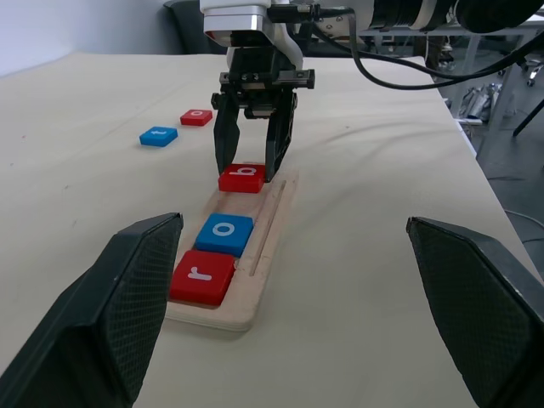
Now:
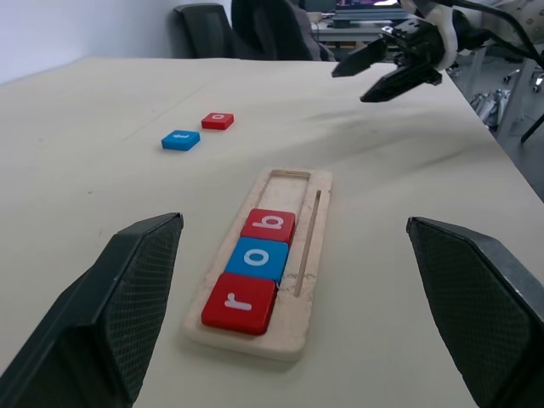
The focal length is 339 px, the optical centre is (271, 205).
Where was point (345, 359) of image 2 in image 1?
[289, 329]
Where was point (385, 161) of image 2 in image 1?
[353, 154]
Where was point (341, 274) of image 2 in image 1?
[296, 257]
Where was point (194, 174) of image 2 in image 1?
[171, 167]
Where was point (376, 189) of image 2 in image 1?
[341, 179]
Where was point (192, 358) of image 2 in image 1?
hidden
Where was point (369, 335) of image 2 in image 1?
[313, 309]
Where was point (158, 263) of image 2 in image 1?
on the gripper
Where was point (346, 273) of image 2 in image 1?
[301, 255]
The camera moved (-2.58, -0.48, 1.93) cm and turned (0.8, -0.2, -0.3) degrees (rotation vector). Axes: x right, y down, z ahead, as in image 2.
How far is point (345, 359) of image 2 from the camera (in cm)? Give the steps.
Match in image 1: (289, 329)
Lens distortion: small
With the camera's turn undone = (289, 329) rotated by (-0.8, 0.2, 0.3) degrees = (290, 335)
Disparity in x = 290 - 345 = -55 px
Pixels from centre = 290 - 271 = 19 px
Depth = (focal length * move right - pixels from centre * move ahead) / disparity = (339 * (-2.58) - 19 * 1.93) / (-55) = (-874.62 - 36.67) / (-55) = -911.29 / (-55) = 16.6 cm
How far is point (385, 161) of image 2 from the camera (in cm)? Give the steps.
Match in image 1: (353, 154)
Lens distortion: small
With the camera's turn undone = (353, 154) rotated by (-0.8, 0.2, 0.3) degrees = (354, 159)
Disparity in x = 354 - 385 = -31 px
Pixels from centre = 354 - 271 = 83 px
Depth = (focal length * move right - pixels from centre * move ahead) / disparity = (339 * (-2.58) - 83 * 1.93) / (-31) = (-874.62 - 160.19) / (-31) = -1034.81 / (-31) = 33.4 cm
